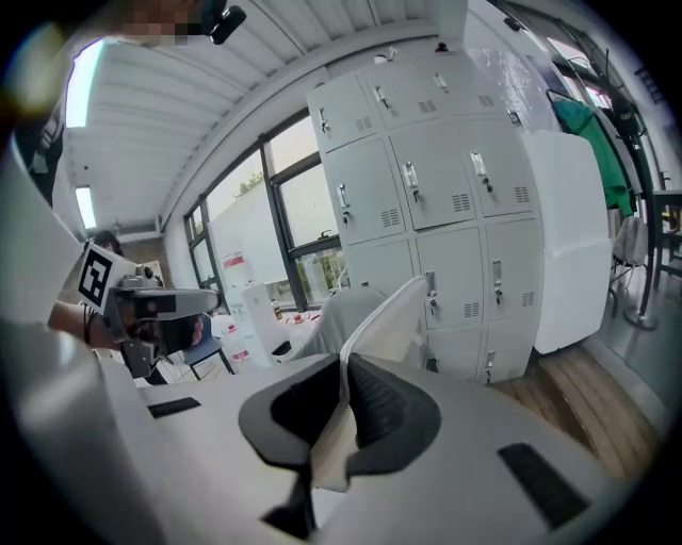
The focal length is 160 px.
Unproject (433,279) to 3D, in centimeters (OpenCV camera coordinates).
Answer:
(38.7, 3.1, 64.3)

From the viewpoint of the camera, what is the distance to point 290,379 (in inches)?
2.84

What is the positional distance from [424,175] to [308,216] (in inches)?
51.20

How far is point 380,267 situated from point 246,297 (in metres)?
1.215

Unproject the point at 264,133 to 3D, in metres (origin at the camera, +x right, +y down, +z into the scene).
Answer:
(-1.020, -1.806, 1.589)

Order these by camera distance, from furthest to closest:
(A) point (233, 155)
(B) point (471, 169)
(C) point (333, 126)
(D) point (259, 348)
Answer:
(A) point (233, 155) > (D) point (259, 348) > (C) point (333, 126) > (B) point (471, 169)

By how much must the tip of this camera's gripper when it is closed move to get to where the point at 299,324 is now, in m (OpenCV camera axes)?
(-0.372, 0.402, 1.241)

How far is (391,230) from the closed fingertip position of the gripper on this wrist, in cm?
63.8

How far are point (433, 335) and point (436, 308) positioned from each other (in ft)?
0.487

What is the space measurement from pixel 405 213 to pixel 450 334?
0.601 meters

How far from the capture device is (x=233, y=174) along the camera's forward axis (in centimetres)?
197.1

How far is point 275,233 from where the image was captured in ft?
6.061

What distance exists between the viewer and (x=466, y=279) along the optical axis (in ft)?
1.946

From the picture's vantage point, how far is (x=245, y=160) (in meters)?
1.835

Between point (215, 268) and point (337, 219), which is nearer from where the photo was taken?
point (337, 219)

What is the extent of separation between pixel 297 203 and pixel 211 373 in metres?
2.254

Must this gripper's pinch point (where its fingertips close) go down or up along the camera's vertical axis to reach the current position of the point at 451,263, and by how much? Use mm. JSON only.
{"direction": "up", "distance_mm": 90}

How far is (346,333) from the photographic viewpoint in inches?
25.05

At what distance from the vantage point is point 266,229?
1.885 meters

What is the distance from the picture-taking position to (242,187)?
195.1cm

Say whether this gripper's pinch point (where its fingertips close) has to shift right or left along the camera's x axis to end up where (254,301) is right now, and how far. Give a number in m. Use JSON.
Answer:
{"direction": "left", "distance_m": 0.816}

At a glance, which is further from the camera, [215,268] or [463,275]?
[215,268]

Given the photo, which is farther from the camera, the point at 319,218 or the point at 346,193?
the point at 319,218

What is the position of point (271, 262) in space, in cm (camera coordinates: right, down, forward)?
(-93.2, -12.7, 198.0)

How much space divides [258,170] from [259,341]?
2.065 metres

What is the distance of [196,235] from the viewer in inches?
104.83

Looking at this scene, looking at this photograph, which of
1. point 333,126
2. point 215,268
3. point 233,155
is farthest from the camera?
point 215,268
